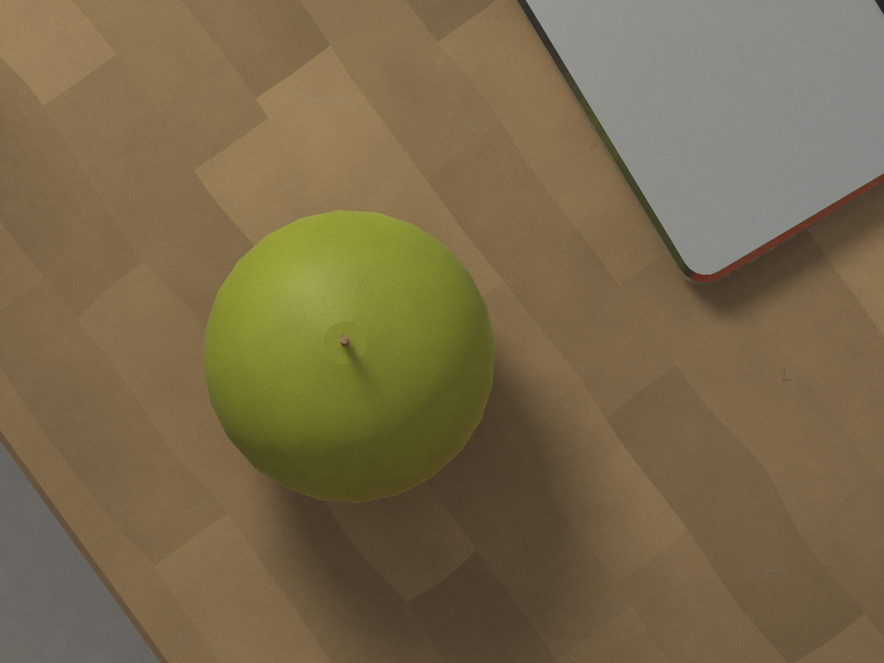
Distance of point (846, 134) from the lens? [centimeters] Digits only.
106.5
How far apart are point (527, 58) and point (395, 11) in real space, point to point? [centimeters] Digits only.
4.2
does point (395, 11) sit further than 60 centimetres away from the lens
yes
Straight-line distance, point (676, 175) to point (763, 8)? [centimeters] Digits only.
5.7
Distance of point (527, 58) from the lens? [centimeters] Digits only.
108.0
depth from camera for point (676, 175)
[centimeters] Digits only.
106.4
